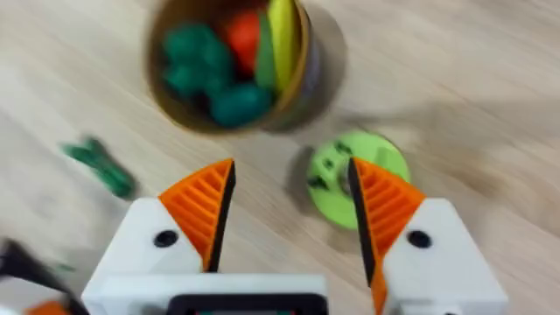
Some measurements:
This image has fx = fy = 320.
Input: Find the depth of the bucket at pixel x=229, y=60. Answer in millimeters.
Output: 263
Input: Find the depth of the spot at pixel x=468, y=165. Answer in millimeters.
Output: 276
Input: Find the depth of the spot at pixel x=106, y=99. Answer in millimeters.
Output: 381
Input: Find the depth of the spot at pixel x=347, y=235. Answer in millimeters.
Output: 309
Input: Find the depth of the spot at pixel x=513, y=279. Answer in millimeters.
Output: 273
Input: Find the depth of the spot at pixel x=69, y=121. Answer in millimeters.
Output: 399
